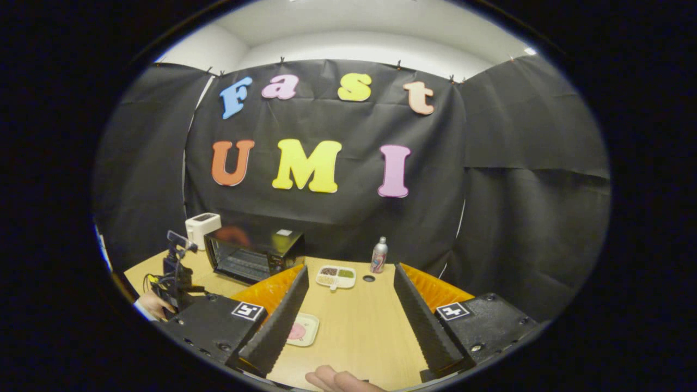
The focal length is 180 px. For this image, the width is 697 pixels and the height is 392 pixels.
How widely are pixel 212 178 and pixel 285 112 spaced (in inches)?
24.02

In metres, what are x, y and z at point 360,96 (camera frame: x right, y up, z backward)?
(0.060, 0.653, -0.812)

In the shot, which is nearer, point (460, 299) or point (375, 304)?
point (460, 299)

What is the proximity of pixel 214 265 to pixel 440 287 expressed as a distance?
743mm

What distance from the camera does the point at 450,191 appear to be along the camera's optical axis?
2.772ft

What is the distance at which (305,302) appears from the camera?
484mm

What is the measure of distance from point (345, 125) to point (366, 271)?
82.3cm

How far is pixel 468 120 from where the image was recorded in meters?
0.747

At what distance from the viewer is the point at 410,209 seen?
2.864 ft

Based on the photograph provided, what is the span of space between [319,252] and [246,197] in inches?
20.95

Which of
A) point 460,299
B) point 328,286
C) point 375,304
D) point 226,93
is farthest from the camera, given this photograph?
point 226,93

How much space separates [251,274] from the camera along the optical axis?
1.744 ft

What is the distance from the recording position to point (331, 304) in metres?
0.494

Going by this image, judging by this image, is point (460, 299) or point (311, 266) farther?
point (311, 266)

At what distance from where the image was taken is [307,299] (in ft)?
1.661

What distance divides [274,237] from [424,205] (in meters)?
0.744

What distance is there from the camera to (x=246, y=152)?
0.815m

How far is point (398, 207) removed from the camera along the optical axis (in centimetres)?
87.3

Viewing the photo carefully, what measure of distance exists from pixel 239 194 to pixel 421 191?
0.996 metres

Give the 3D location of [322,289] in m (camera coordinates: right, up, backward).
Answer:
(-0.104, -0.389, -0.579)

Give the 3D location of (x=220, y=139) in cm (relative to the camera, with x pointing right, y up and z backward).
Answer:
(-75.9, 40.1, -76.1)

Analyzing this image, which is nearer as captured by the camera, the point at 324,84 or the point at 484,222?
the point at 484,222

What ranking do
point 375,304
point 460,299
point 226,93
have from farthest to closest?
1. point 226,93
2. point 375,304
3. point 460,299
